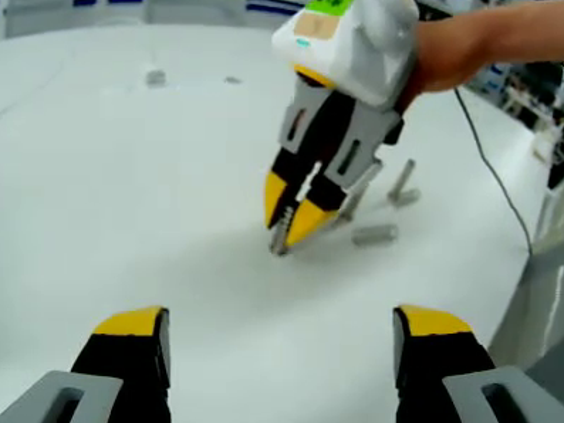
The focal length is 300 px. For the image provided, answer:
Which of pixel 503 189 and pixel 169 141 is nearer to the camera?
pixel 169 141

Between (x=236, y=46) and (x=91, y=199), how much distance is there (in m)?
0.718

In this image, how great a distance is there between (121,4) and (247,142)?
1966 millimetres

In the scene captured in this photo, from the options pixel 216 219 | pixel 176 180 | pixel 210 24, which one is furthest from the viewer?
pixel 210 24

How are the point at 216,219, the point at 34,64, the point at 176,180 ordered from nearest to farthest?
the point at 216,219
the point at 176,180
the point at 34,64

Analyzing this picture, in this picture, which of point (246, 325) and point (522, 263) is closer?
point (246, 325)

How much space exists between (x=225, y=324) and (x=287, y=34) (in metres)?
0.197

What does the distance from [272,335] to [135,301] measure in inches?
4.12

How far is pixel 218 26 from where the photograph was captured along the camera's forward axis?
0.985 metres

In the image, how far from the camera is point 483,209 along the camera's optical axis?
42.8 centimetres

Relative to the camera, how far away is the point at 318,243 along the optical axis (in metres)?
0.295

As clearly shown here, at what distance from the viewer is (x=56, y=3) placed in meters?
1.058

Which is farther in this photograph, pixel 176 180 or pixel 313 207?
pixel 176 180

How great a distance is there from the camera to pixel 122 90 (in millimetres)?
427

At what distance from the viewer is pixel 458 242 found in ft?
1.143

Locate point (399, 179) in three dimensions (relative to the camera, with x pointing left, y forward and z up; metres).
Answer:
(-0.151, 0.364, 0.038)

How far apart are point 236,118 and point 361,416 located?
41.2 centimetres

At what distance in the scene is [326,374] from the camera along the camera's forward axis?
0.199 m

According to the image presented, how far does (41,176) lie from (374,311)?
362 mm

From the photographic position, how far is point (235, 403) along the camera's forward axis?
0.553 ft

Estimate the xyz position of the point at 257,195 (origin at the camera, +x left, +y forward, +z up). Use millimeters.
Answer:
(26, 325, 17)

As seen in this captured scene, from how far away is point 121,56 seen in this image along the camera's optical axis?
543 millimetres

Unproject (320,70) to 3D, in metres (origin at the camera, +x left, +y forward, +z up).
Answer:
(-0.020, 0.139, 0.070)
